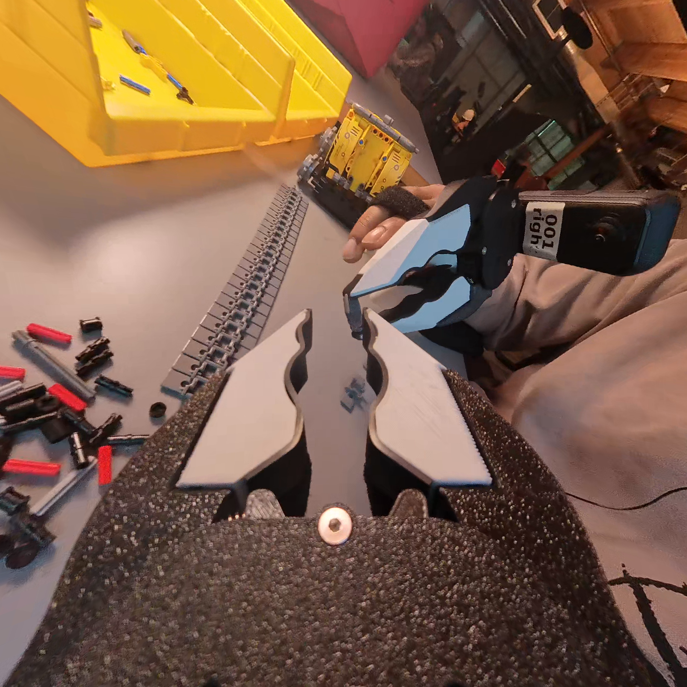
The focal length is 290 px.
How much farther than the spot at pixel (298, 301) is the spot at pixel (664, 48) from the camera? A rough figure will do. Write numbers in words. Three hundred sixty-six centimetres.
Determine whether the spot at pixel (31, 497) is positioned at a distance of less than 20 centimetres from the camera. Yes.
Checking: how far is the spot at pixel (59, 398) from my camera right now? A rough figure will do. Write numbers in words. Thirteen centimetres.
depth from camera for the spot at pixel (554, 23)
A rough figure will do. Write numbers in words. Three hundred ninety-five centimetres.
